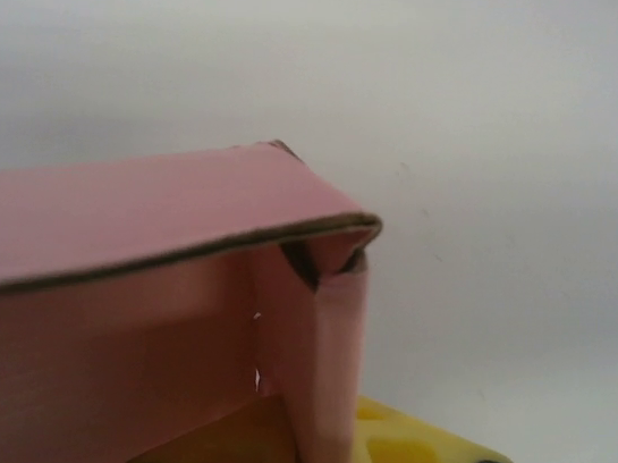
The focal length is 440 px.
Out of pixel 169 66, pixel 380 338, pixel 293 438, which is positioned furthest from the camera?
pixel 169 66

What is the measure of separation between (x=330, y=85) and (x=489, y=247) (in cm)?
13.5

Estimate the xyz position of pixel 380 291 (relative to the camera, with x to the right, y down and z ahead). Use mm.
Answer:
(37, 31, 228)

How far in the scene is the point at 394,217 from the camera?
0.246 m

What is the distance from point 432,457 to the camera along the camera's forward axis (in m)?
0.067

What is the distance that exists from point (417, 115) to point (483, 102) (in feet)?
0.165

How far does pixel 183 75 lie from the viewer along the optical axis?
10.13 inches

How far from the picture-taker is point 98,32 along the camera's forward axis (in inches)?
10.17

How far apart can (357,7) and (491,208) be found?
0.163m

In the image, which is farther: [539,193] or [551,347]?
[539,193]

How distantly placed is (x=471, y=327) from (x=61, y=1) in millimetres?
297

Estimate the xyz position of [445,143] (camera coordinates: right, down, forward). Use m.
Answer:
(0.084, -0.054, 0.273)

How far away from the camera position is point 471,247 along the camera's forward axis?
247mm

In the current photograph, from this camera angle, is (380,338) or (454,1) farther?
(454,1)

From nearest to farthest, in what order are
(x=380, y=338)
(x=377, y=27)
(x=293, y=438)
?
(x=293, y=438) → (x=380, y=338) → (x=377, y=27)

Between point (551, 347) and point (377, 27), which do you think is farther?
point (377, 27)

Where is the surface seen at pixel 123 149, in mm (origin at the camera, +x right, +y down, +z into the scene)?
(-98, -43, 233)

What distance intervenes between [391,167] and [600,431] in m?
0.175

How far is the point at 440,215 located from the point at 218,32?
0.174 meters

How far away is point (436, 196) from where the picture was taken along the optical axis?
256 millimetres

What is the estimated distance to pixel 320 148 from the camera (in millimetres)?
255

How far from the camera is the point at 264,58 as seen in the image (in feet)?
0.895

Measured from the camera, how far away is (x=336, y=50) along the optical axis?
0.286m
